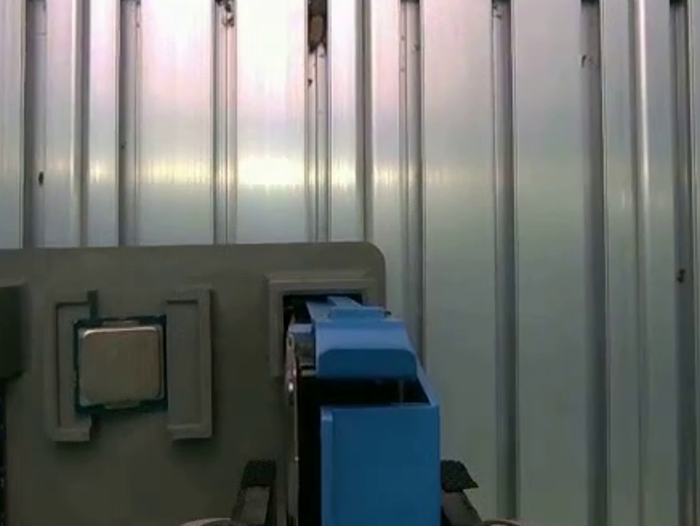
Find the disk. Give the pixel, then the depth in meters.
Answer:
(370, 469), 0.110 meters

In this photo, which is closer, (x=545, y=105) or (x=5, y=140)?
(x=5, y=140)

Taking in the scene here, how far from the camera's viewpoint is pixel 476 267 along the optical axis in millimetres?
277

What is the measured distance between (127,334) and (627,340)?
0.21 meters

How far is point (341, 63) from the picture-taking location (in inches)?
10.66

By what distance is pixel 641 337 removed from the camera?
0.938 ft

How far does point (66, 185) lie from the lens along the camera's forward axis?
26.0 centimetres

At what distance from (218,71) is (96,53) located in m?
0.05

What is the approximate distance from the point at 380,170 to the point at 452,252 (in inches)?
1.83

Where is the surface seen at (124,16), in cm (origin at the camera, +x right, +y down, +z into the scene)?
(-9.7, -10.6, 26.5)

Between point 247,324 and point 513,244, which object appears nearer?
point 247,324

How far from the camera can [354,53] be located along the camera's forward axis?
27.1cm

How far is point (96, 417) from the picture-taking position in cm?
25.0

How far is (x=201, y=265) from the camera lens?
0.26 meters

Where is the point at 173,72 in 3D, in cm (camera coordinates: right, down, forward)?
(-7.5, -8.1, 26.3)

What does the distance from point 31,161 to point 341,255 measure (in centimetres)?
13.8

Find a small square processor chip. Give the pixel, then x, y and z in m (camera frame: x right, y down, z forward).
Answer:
(120, 364), at (-0.089, 0.040, 0.243)

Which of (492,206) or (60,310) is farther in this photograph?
(492,206)

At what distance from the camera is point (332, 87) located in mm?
270
